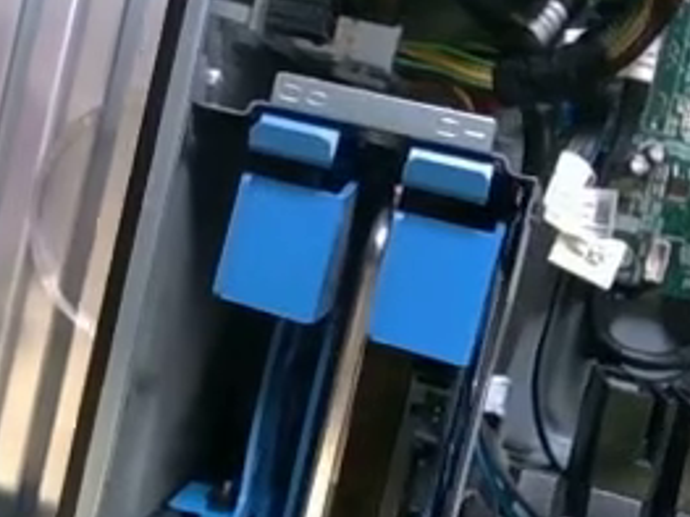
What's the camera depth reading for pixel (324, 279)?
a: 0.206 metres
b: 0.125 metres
a
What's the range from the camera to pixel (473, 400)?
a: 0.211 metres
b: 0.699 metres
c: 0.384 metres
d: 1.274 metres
a
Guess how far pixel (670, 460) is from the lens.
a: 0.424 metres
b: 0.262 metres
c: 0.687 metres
b
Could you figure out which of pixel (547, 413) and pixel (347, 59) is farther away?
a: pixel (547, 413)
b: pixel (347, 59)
a
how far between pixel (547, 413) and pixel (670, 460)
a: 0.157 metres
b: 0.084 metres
b
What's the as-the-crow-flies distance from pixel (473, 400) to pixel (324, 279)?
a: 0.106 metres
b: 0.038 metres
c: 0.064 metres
b
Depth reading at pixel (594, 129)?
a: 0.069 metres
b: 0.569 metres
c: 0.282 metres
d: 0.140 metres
c
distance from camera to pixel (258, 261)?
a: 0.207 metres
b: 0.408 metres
a
